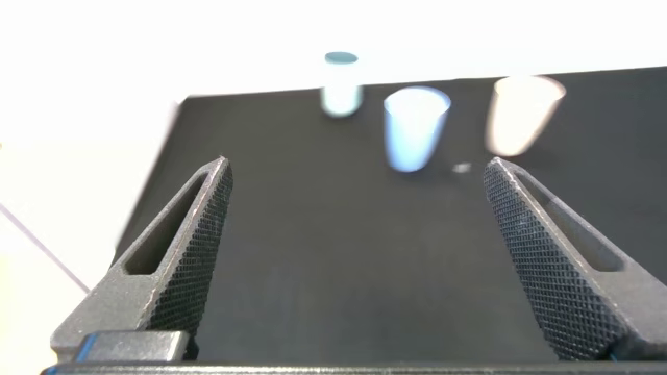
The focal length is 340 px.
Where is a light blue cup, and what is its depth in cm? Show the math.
Location: (418, 105)
Edge pixels: (417, 86), (417, 170)
Span in the image = 170 − 86 = 84 px
True span ≈ 12.0 cm
Distance from the camera = focal length × true span / span in the image = 340 × 12.0 / 84 = 48.6 cm
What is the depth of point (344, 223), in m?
0.454
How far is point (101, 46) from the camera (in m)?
0.512
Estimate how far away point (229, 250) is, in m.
0.435
